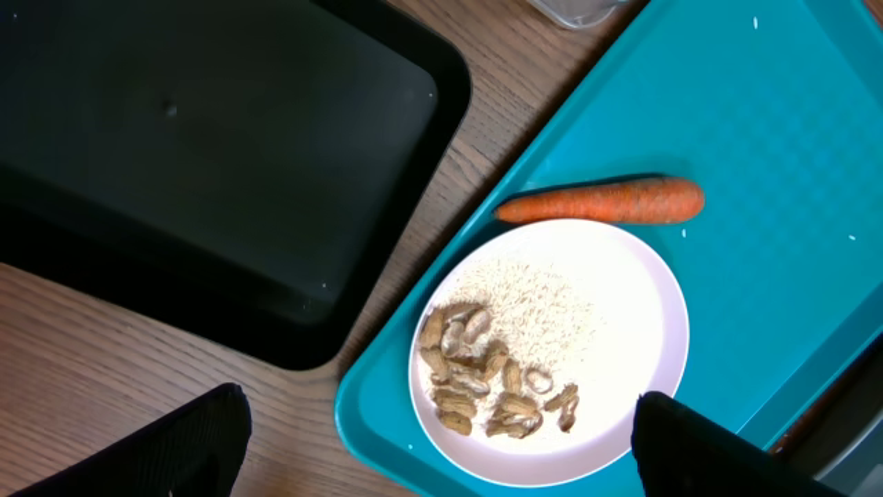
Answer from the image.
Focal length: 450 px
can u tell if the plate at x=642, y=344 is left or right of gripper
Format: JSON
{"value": "right"}

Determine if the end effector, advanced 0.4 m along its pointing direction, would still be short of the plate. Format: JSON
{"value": false}

